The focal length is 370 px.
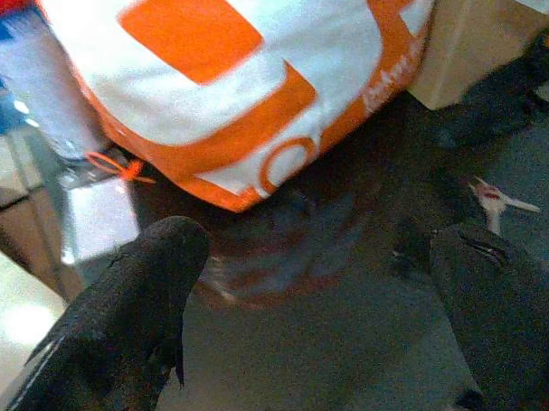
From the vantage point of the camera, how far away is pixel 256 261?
29.5cm

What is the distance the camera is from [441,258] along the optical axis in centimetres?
9.4

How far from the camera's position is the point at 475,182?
329 millimetres

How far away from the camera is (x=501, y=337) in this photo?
7.0cm

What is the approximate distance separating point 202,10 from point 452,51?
249 mm

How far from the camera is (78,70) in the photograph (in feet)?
0.754

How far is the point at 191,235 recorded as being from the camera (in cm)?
9.2

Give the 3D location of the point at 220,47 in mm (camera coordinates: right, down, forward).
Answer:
(-31, -90, 212)

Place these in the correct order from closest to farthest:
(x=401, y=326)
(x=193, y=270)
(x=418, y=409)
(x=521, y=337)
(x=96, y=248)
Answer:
1. (x=521, y=337)
2. (x=193, y=270)
3. (x=418, y=409)
4. (x=401, y=326)
5. (x=96, y=248)

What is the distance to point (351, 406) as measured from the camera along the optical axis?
0.751 feet

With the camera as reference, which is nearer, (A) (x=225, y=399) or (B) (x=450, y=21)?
(A) (x=225, y=399)

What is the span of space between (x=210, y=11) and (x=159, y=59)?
1.53 inches

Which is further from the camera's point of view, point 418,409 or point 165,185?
point 165,185

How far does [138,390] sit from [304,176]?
0.286 metres

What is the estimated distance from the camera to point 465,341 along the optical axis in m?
0.081

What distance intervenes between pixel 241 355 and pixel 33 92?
0.261 m

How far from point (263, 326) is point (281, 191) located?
12.2 cm

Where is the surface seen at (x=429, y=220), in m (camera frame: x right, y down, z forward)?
(0.131, 0.013, 0.309)

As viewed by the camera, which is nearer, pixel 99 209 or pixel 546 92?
pixel 546 92

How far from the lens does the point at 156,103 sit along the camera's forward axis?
231 mm

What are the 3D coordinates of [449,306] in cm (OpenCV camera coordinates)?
(4.3, 2.5, 8.8)

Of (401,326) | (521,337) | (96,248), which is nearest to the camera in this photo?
(521,337)

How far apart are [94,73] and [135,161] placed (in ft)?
0.471
